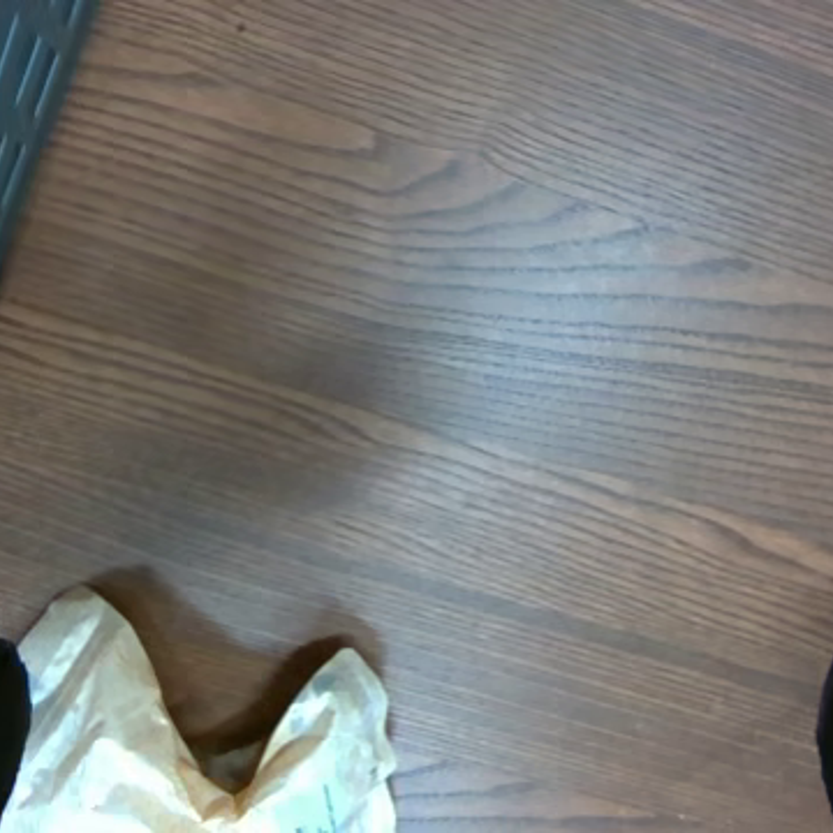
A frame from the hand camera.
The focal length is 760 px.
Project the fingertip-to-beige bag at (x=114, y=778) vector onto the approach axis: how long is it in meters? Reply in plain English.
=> That'd be 0.142 m.
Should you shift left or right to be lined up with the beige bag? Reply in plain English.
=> Left.
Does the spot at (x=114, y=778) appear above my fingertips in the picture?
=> No.
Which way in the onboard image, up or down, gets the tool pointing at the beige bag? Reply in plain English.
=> Down.
